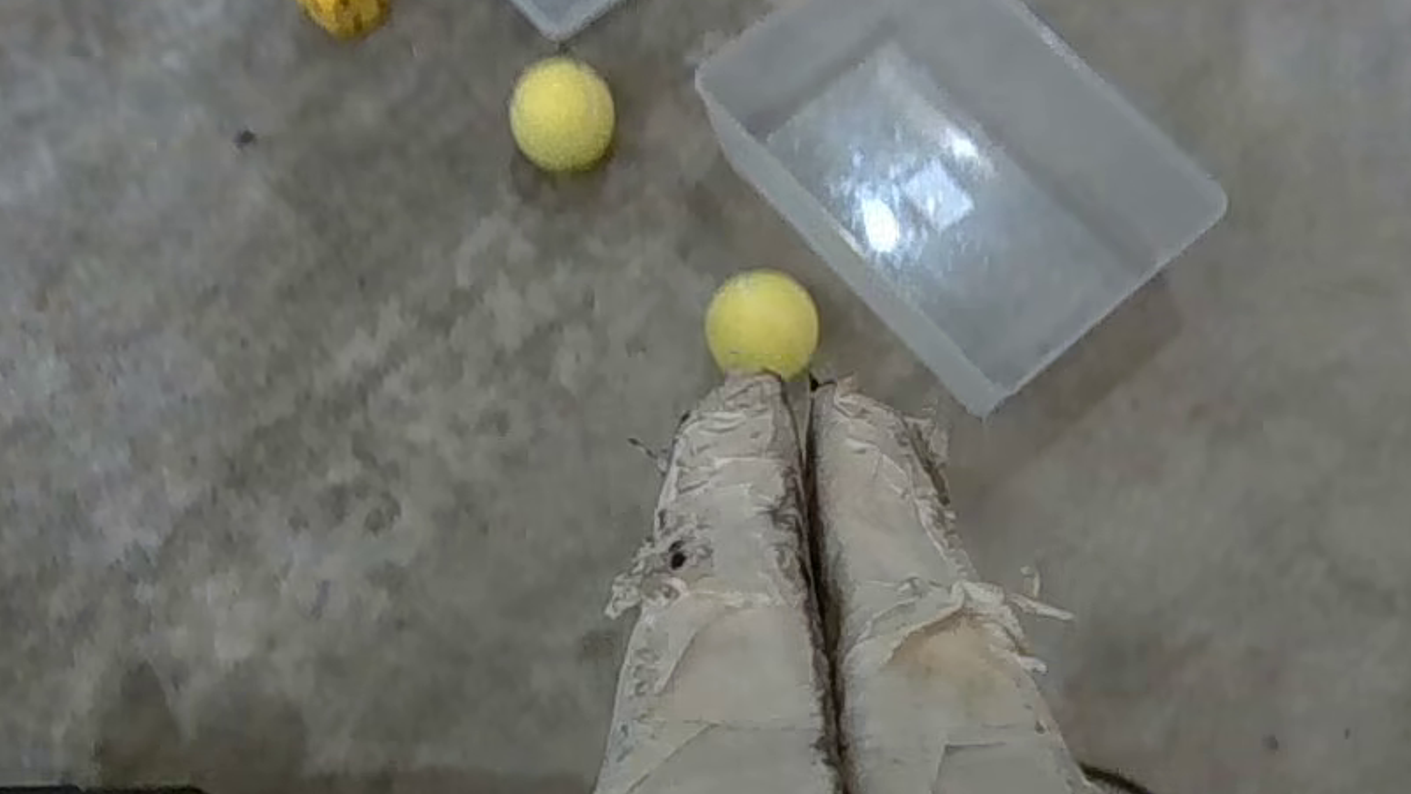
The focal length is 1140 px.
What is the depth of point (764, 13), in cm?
76.9
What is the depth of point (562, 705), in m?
0.660
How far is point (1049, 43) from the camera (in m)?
0.671
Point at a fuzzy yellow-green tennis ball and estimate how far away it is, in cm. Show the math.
Location: (560, 104)
Edge pixels: (562, 58), (562, 171)
Apparent size = 171 − 58 = 113 px
Physical size ≈ 6.8 cm
Depth = focal length × physical size / apparent size = 1140 × 6.8 / 113 = 68.6 cm
